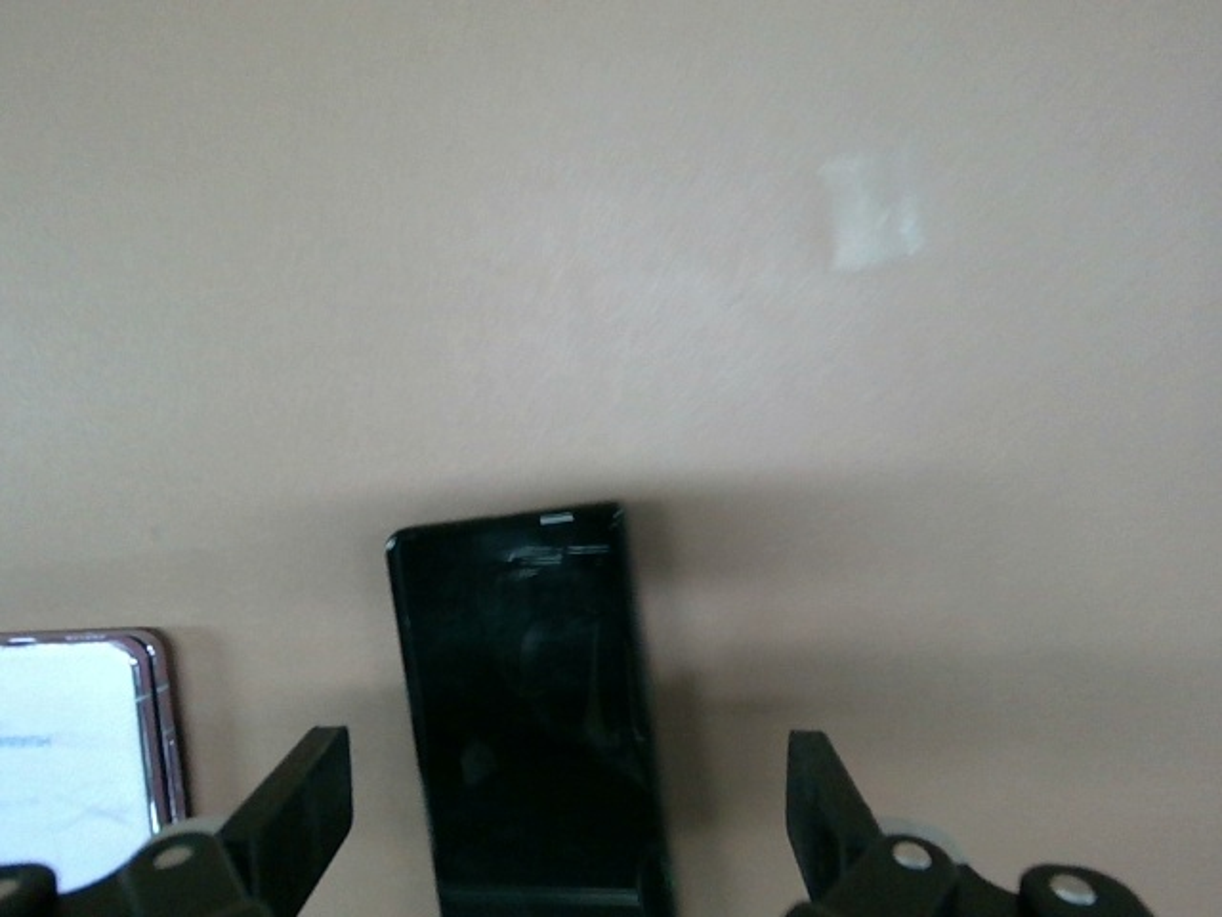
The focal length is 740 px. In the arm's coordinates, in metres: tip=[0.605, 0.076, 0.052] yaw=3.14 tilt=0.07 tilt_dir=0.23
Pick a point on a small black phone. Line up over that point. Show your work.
Small black phone: pixel (520, 631)
Going straight down, the gripper lands at: (590, 674)
Offset right in the picture ≈ -0.019 m
Offset up in the picture ≈ 0.012 m
Picture right, in the arm's axes = (cos(yaw), sin(yaw)) = (cos(3.14), sin(3.14)) = (-1.000, 0.002)
Picture up, in the arm's axes = (-sin(yaw), cos(yaw)) = (-0.002, -1.000)
Move = offset right × picture right + offset up × picture up = -0.019 × (-1.000, 0.002) + 0.012 × (-0.002, -1.000) = (0.019, -0.012) m
New position = tip + move = (0.605, 0.076) + (0.019, -0.012) = (0.624, 0.064) m
Distance to move = √(0.019² + (-0.012)²) = 0.022 m
Lined up before the move (within 0.02 m)? 0.022 ≥ 0.02, so no
